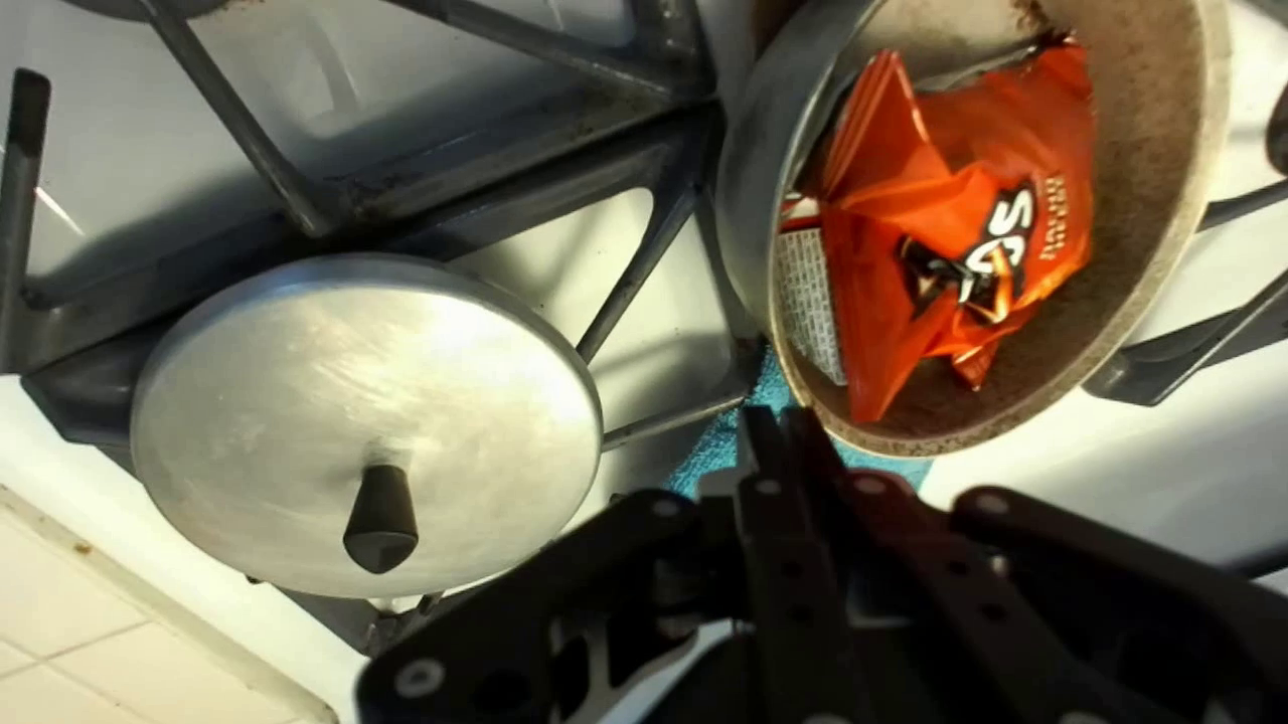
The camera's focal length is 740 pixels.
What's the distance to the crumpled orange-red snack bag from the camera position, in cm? 20.6 cm
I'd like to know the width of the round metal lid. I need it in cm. 14.9 cm
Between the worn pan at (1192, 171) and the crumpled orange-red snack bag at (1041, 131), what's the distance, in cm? 7.3 cm
